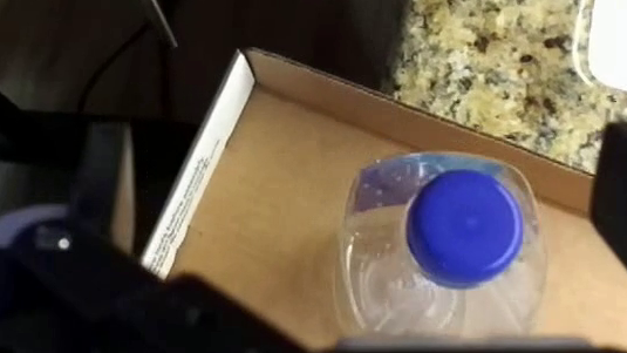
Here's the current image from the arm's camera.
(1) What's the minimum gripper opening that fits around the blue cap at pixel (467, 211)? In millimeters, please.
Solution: 31
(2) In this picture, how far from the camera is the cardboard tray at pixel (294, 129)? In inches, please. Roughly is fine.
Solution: 17
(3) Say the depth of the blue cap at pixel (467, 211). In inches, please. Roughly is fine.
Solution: 9
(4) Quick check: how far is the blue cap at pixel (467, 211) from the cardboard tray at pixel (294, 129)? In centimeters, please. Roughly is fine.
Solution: 20
